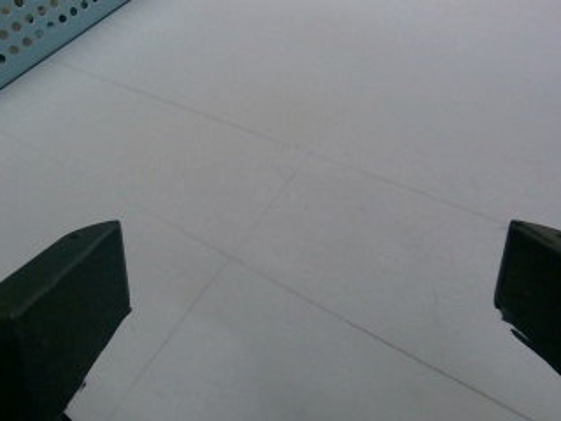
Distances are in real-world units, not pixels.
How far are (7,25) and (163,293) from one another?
1.014ft

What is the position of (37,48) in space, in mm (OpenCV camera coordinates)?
(-239, -159, 368)

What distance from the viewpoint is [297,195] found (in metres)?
0.243

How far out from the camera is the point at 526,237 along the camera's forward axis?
0.082m

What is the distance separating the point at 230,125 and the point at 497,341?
0.219 meters

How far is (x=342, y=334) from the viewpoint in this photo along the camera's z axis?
0.618ft

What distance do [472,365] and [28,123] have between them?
0.370 meters

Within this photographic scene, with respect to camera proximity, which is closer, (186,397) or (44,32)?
(186,397)

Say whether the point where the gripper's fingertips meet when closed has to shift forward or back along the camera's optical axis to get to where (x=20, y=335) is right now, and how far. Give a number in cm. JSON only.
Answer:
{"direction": "back", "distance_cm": 5.6}

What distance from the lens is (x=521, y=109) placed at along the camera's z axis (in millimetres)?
265

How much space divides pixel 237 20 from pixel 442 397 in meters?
0.366

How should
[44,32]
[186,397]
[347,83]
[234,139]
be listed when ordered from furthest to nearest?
[44,32] > [347,83] > [234,139] > [186,397]

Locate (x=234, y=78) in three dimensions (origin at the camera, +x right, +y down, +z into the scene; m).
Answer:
(-0.040, -0.114, 0.326)

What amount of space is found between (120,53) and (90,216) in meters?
0.201

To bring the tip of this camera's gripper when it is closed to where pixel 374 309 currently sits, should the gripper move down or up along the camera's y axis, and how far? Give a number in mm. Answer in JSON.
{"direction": "down", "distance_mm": 44}

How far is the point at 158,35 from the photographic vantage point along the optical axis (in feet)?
1.262

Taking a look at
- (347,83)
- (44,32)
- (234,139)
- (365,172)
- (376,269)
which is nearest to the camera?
(376,269)

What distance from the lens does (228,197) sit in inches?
9.81

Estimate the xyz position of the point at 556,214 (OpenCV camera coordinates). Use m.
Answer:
(0.154, 0.002, 0.214)

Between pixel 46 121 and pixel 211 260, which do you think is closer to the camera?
pixel 211 260

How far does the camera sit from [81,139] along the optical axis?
30.3cm

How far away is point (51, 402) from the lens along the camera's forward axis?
0.063 m

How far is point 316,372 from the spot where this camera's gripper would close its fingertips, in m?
0.097

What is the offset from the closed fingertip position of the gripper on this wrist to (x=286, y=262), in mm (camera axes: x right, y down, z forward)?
(-4, 23, 103)

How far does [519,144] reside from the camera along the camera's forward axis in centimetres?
24.7

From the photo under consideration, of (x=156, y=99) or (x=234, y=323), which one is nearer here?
(x=234, y=323)

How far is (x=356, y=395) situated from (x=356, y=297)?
0.047m
